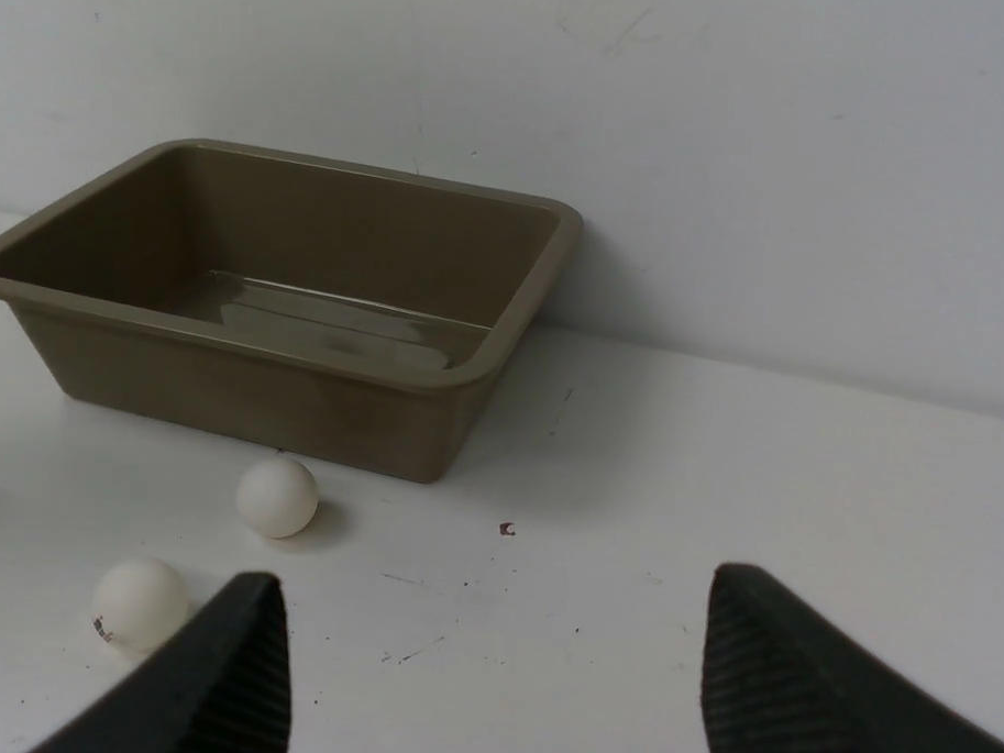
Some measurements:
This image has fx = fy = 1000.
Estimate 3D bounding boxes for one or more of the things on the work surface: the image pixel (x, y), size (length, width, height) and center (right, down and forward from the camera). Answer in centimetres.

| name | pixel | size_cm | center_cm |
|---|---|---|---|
| white ping pong ball | [278, 496] | [3.8, 2.7, 3.6] | [-11.3, 6.7, 50.2] |

